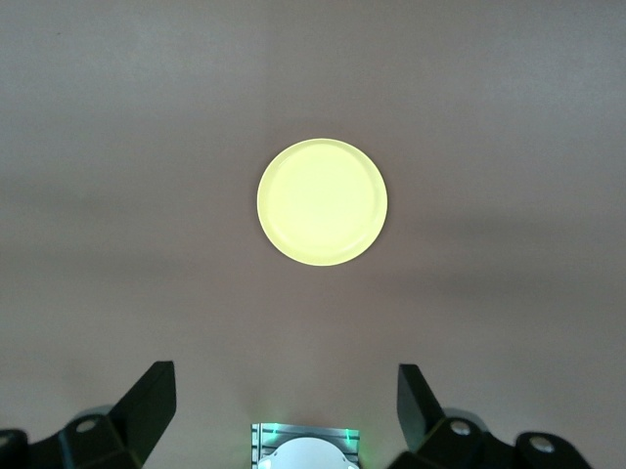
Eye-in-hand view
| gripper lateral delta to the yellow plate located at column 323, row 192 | right 1.0 in |
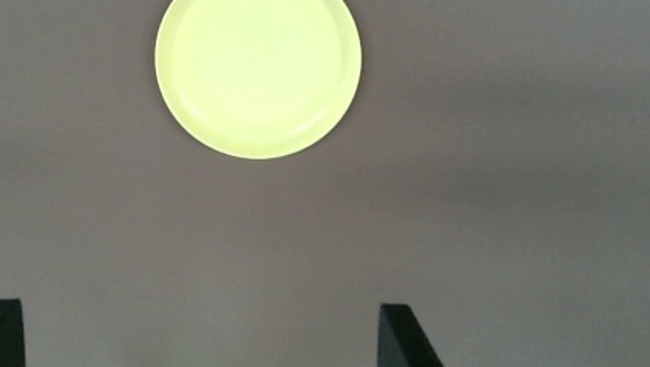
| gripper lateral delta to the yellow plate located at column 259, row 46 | right 1.0 in |
